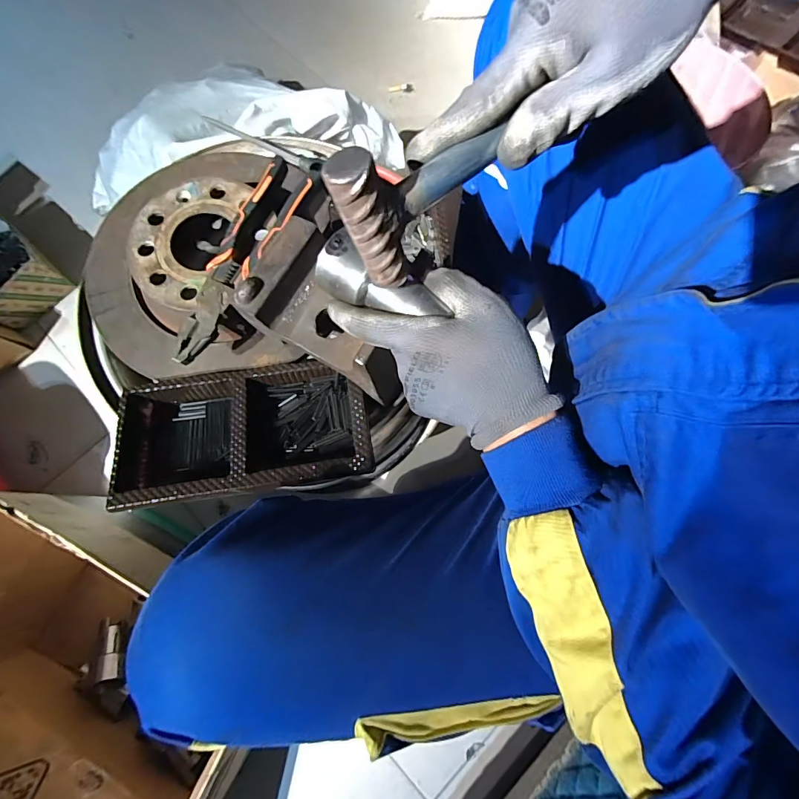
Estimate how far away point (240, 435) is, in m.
0.355
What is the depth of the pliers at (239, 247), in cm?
39.1
